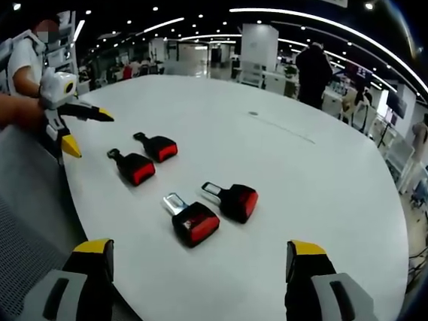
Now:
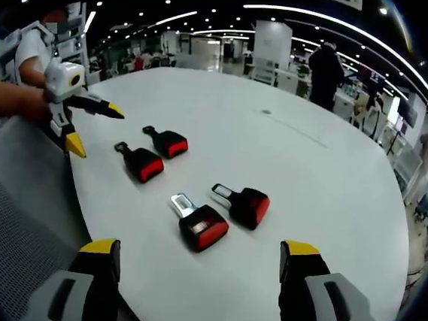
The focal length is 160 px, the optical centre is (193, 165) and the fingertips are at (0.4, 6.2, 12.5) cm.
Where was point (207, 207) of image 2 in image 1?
[198, 203]
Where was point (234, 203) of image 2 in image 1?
[223, 199]
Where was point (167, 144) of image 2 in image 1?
[157, 149]
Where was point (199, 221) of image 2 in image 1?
[191, 218]
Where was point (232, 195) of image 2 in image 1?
[221, 192]
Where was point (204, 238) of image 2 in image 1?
[196, 234]
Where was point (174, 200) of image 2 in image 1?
[166, 200]
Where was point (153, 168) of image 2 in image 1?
[145, 171]
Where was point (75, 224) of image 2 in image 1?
[70, 227]
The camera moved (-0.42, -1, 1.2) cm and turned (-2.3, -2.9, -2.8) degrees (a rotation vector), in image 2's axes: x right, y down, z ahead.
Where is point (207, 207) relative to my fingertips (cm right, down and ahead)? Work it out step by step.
Same point in image 1: (198, 203)
Lens distortion: small
Without the rotation = (198, 203) rotated by (2.3, 2.9, 2.8) degrees = (204, 197)
Disparity in y = 197 - 207 = -10 px
Pixels from centre = 197 - 165 = 32 px
Depth = (focal length * move down - pixels from centre * move ahead) / disparity = (160 * (-1) - 32 * 1.2) / (-10) = (-160 - 38.4) / (-10) = -198.4 / (-10) = 19.8 cm
Right of the camera = (x - centre x) * depth / focal length = (207 - 193) * 19.8 / 160 = 1.7 cm
Down from the camera = (y - centre y) * depth / focal length = (207 - 165) * 19.8 / 160 = 5.2 cm
Offset = (right, down, depth) - fingertips = (1.7, 5.2, 19.8) - (0.4, 6.2, 12.5) = (1.3, -1.0, 7.3) cm
Would closing now pinch that exact spot? no
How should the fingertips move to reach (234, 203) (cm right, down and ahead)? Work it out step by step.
Same point in image 1: (223, 199)
Lens distortion: small
Without the rotation = (223, 199) rotated by (2.3, 2.9, 2.8) degrees = (230, 194)
Disparity in y = 194 - 203 = -9 px, too small to triangulate
Depth ≈ 22.0 cm
Right of the camera ≈ 5.8 cm
Down from the camera ≈ 5.4 cm
Offset = (right, down, depth) - fingertips = (5.8, 5.4, 22.0) - (0.4, 6.2, 12.5) = (5.4, -0.8, 9.5) cm
Would closing now pinch that exact spot? no
